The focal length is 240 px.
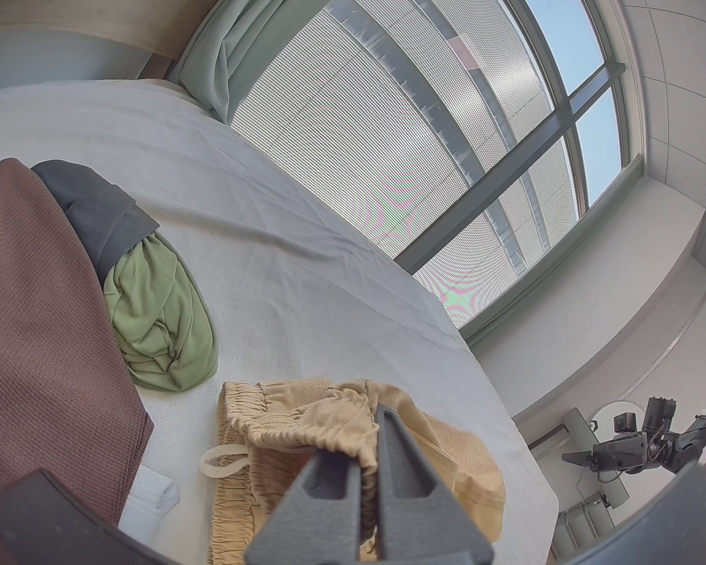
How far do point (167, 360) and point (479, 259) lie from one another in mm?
1836

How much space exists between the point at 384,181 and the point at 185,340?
1241 mm

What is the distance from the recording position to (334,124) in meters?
0.97

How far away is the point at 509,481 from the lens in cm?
41.8

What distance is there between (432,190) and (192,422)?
57.85 inches

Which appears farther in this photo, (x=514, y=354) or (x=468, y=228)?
(x=514, y=354)

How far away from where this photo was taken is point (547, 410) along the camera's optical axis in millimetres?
1752

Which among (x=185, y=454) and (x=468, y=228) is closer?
(x=185, y=454)

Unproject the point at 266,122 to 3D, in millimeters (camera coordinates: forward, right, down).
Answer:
(882, -380, -693)

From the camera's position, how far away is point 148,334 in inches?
5.88

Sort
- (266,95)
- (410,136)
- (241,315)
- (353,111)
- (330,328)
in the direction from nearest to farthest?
(241,315) < (330,328) < (266,95) < (353,111) < (410,136)

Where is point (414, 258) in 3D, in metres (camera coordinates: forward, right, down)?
(1.496, 0.394, -0.156)

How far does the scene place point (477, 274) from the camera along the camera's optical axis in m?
1.71

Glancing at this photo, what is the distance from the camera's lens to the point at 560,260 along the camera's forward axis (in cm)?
166.2

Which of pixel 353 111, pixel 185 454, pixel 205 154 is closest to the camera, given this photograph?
pixel 185 454

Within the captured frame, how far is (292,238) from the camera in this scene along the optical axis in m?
0.52

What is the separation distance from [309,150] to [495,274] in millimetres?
1651

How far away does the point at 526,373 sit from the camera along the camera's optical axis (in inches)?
62.47

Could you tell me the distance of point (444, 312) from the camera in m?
1.51

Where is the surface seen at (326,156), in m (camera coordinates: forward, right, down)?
(1.057, -0.131, -0.602)

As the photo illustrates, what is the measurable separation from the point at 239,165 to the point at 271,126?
1.501 ft

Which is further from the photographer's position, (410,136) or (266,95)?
(410,136)

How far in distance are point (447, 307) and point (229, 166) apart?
178.3cm
